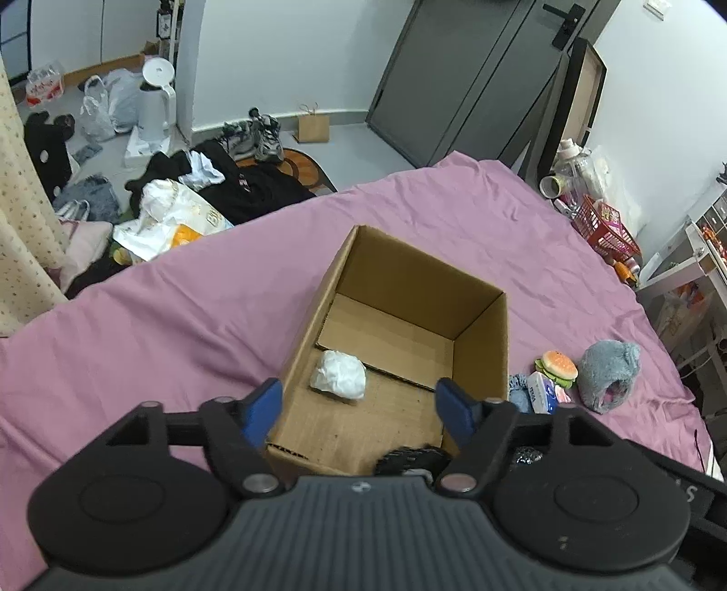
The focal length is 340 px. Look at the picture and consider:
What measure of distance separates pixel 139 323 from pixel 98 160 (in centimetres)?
113.9

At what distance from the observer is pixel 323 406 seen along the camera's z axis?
0.908ft

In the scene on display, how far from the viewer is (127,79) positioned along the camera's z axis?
923 mm

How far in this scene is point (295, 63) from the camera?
3.497ft

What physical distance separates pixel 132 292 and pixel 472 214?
0.481 m

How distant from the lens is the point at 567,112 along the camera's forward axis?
0.631 m

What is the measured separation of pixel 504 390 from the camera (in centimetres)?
23.3

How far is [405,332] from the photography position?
0.345 m

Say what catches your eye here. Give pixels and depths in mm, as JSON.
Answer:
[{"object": "sheet", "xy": [181, 318], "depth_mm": 271}]

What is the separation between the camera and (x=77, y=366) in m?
0.215

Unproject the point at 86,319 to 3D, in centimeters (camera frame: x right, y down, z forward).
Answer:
(-25.2, 1.5, 23.7)

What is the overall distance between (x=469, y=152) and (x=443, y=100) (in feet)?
0.857

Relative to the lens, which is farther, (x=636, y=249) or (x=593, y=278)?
(x=636, y=249)

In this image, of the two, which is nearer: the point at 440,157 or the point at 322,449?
the point at 322,449

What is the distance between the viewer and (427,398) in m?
0.311

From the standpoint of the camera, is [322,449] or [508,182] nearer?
[322,449]

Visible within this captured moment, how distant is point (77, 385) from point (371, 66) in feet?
5.277

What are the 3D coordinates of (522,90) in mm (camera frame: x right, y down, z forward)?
(597, -786, 961)
